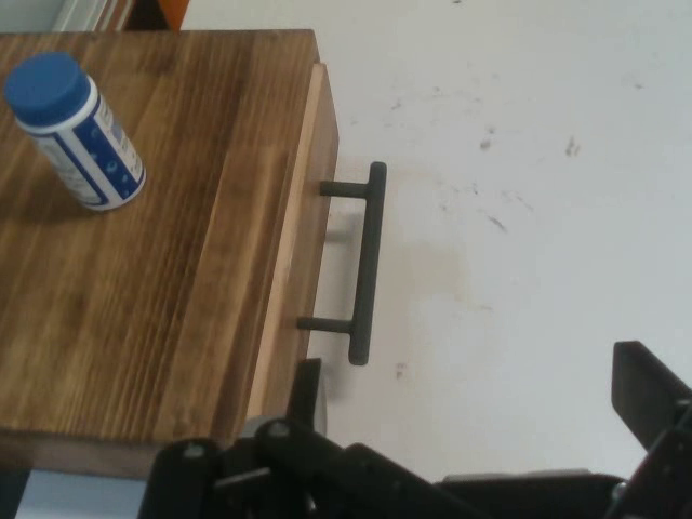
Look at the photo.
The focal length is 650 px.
For this image, determine the depth of the bottle at (72, 132). (Unit: centimeters) No need to be exact. Use a full sentence.
The camera depth at the bottle at (72, 132) is 41 cm.
For this image, determine the depth of the point at (14, 123). (Unit: centimeters) No need to be exact. Use a full sentence.
The camera depth at the point at (14, 123) is 53 cm.
For this image, determine the depth of the handle at (366, 263). (Unit: centimeters) No need to be exact. Use a full sentence.
The camera depth at the handle at (366, 263) is 52 cm.
For this image, determine the depth of the point at (309, 278). (Unit: centimeters) No need to be exact. Use a full sentence.
The camera depth at the point at (309, 278) is 54 cm.
